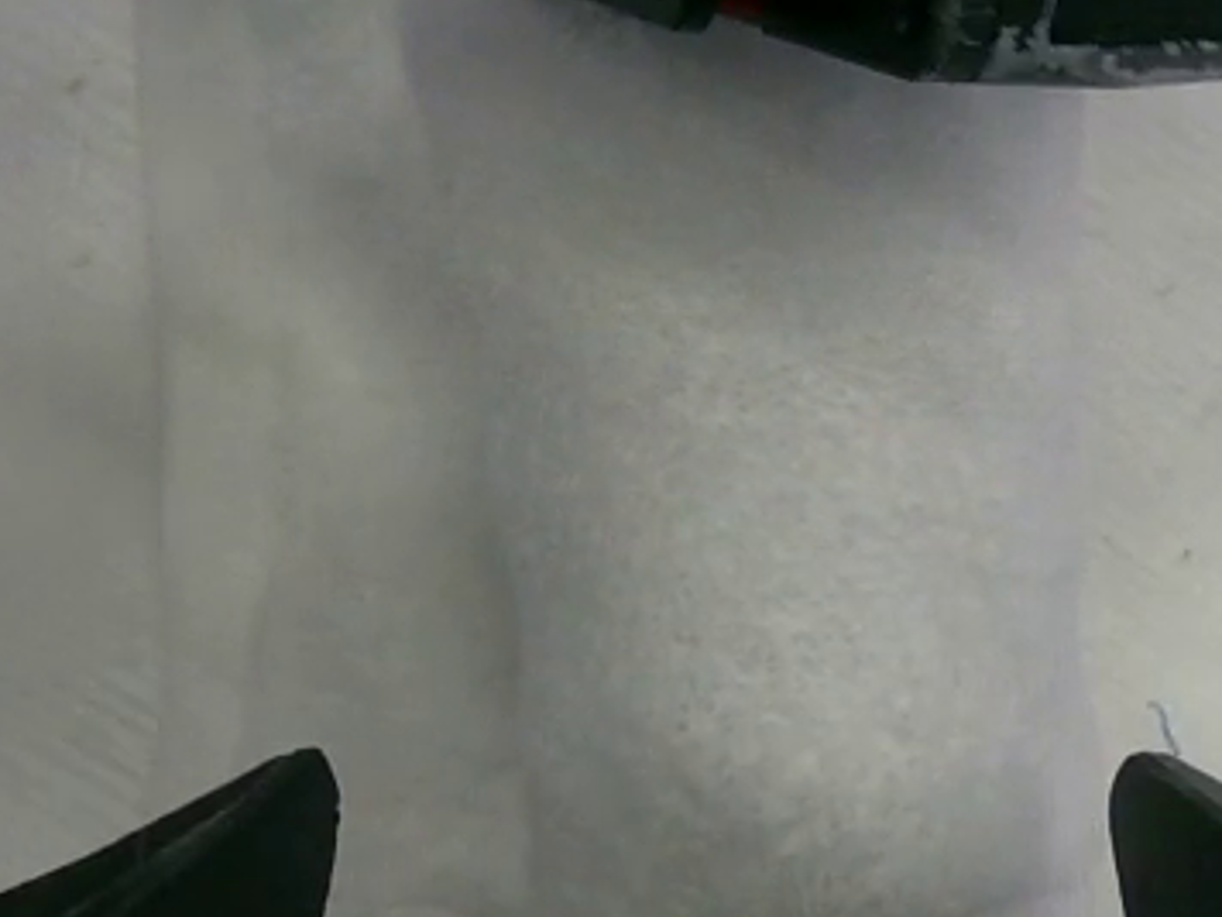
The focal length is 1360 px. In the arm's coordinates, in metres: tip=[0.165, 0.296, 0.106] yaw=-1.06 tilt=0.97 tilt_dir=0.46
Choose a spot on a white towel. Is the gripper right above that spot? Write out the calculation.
White towel: at (626, 365)
Where the gripper would land: (716, 786)
Gap right in the picture ≈ -0.011 m
Gap up in the picture ≈ 0.052 m
Picture right, in the arm's axes = (cos(yaw), sin(yaw)) = (cos(-1.06), sin(-1.06)) = (0.489, -0.872)
Picture up, in the arm's axes = (-sin(yaw), cos(yaw)) = (0.872, 0.489)
Move = gap right * picture right + gap up * picture up = -0.011 * (0.489, -0.872) + 0.052 * (0.872, 0.489) = (0.040, 0.035) m
New position = tip + move = (0.165, 0.296) + (0.040, 0.035) = (0.205, 0.331) m
Distance to move = sqrt(0.040^2 + 0.035^2) = 0.053 m
Lined up (within 0.02 m)? 0.053 >= 0.02, so no
